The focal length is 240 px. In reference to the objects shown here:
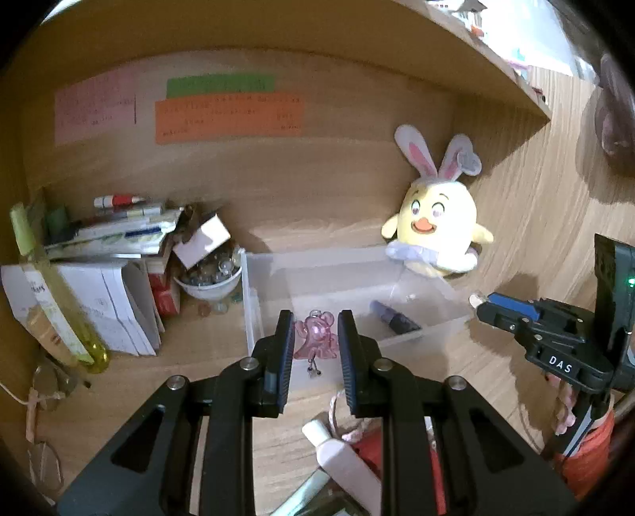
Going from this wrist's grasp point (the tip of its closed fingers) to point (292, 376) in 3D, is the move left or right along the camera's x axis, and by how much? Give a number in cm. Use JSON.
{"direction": "left", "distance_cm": 2.2}

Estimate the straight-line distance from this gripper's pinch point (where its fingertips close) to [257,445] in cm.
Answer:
16.3

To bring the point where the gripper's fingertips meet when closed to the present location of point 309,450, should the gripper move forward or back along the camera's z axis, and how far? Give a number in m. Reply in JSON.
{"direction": "forward", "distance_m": 0.048}

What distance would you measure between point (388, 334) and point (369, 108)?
1.128 ft

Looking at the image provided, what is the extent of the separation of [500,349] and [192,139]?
0.550m

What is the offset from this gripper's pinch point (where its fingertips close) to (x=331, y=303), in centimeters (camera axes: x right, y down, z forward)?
(2.2, 3.4, 22.2)

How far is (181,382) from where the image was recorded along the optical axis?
6.2 cm

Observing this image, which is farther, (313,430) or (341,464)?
(313,430)

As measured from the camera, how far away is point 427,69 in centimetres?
23.5

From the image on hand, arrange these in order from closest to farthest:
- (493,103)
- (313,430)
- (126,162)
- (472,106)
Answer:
(313,430) < (126,162) < (493,103) < (472,106)

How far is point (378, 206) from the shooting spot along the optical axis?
1.491ft

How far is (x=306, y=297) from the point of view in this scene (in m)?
0.358

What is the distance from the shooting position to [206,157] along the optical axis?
291mm

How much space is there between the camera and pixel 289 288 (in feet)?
1.136

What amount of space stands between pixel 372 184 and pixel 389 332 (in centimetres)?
25.7

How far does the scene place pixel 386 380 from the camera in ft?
0.222

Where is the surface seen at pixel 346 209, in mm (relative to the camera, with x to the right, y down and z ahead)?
(53, -84, 431)

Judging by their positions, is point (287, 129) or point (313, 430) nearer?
point (313, 430)

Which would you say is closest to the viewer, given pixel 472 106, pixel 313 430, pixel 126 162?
pixel 313 430

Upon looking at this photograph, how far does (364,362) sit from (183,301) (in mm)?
321

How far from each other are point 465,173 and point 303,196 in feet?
0.978

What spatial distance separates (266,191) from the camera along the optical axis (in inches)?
14.02

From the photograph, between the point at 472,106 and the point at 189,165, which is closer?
the point at 189,165

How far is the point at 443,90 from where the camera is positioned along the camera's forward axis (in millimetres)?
345

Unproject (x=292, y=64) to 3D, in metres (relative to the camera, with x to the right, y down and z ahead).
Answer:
(-0.033, -0.263, 0.257)

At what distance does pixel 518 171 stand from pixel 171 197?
1.816ft

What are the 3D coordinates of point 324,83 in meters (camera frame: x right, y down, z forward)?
(0.012, -0.251, 0.289)
